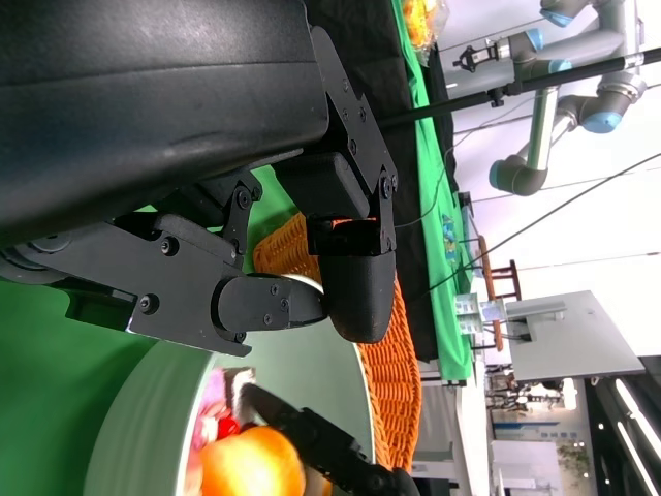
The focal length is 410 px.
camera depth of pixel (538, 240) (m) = 2.0
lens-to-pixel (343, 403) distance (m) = 0.3
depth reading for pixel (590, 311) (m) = 1.4
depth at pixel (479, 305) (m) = 1.0
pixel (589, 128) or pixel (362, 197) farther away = pixel (589, 128)
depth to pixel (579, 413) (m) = 4.2
